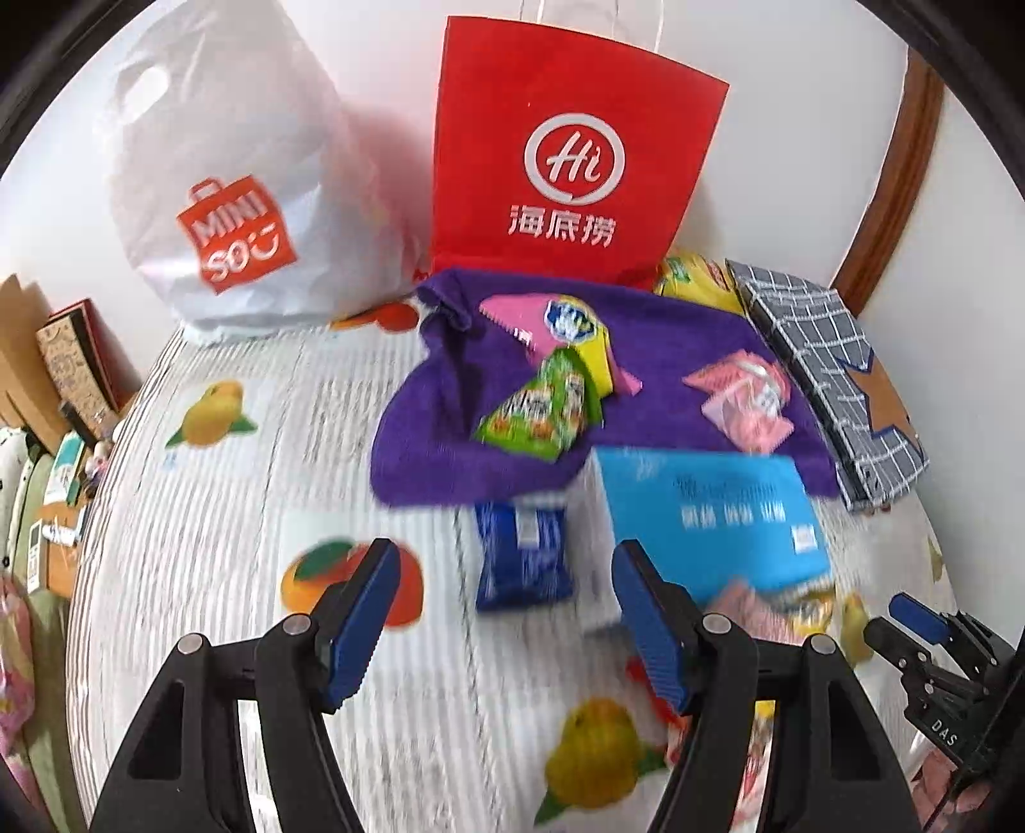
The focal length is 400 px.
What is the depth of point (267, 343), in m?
0.29
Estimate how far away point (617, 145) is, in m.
0.24
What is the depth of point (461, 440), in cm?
22.7
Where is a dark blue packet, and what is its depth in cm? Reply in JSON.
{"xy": [524, 571], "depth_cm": 19.7}
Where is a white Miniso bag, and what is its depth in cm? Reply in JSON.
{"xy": [247, 206], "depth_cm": 19.8}
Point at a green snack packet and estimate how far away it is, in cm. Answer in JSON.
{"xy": [546, 414], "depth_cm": 22.3}
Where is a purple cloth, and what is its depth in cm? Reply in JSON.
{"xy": [425, 458], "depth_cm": 21.0}
